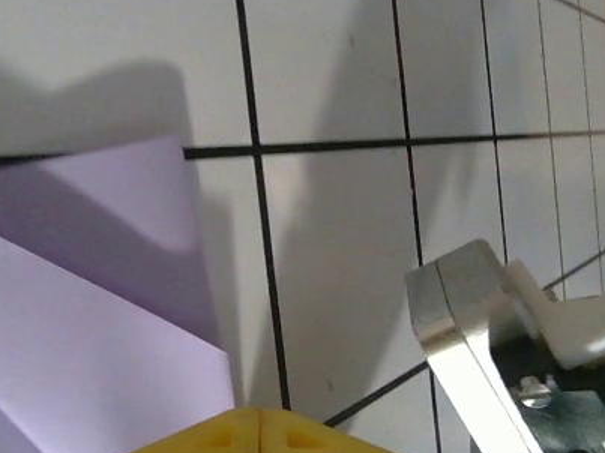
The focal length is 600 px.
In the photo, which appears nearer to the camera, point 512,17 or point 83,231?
point 83,231

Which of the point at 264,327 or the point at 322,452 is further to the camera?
the point at 264,327

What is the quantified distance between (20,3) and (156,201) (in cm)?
5.9

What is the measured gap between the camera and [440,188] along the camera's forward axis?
0.958ft

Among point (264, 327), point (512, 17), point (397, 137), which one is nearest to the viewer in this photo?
point (264, 327)

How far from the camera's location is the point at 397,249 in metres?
0.258

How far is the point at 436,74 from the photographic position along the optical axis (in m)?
0.294

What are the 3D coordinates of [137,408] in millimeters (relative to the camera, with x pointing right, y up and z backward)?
(-43, -48, -153)

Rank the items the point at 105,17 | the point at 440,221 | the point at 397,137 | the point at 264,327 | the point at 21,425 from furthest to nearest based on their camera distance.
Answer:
the point at 440,221 > the point at 397,137 > the point at 264,327 > the point at 105,17 > the point at 21,425

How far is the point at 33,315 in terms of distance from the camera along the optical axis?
0.431 ft

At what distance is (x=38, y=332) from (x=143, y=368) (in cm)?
3.2

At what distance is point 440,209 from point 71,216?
0.637ft

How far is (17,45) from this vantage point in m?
0.130

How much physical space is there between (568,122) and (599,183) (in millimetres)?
90

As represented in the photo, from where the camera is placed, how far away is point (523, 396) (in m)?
0.123

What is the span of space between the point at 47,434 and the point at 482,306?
0.333 ft

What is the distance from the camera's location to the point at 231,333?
0.180 metres

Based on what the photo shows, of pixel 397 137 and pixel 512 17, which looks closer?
pixel 397 137

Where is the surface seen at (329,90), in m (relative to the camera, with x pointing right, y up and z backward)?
(0.010, 0.051, -0.224)

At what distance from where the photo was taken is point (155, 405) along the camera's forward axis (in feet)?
0.516

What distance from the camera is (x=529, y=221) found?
38.6 centimetres

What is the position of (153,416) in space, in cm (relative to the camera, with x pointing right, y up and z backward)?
(-4.0, -5.1, -15.7)

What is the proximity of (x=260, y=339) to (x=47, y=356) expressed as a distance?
2.88 inches
